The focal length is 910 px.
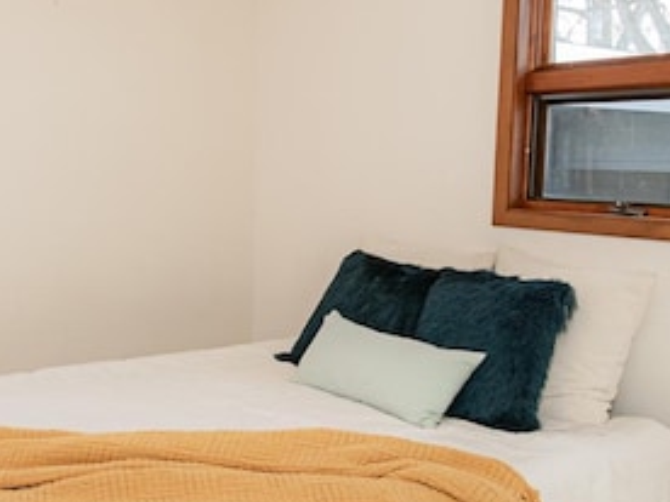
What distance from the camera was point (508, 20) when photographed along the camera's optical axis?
3.27m

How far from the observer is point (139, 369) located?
2.98 m

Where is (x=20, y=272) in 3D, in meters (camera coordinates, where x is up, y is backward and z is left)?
(-0.09, -3.55, 1.27)

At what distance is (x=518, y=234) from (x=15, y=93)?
197 cm

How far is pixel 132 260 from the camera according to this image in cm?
390

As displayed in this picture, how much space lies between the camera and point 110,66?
3.74 metres

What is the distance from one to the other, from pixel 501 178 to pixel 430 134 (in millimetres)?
359

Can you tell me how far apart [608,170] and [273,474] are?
5.54ft

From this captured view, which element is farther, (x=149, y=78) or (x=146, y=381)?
(x=149, y=78)

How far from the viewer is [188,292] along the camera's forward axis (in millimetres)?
4112

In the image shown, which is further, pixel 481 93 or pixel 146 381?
pixel 481 93

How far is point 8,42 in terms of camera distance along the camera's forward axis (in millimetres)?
3414

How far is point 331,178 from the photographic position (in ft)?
12.9

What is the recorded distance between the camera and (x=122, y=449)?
6.86ft

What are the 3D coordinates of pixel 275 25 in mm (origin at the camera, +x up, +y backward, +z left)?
(1026, -4145, 277)

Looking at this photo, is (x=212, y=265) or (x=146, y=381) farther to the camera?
(x=212, y=265)

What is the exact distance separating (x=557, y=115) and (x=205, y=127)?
5.10ft

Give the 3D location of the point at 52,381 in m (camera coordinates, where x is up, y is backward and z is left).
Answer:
(-0.41, -2.77, 0.89)

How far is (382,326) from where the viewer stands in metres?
3.02

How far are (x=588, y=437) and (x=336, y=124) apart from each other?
179 cm

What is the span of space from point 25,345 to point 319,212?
137cm

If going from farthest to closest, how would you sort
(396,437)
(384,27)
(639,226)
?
1. (384,27)
2. (639,226)
3. (396,437)

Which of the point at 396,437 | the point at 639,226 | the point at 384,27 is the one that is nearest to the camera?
the point at 396,437
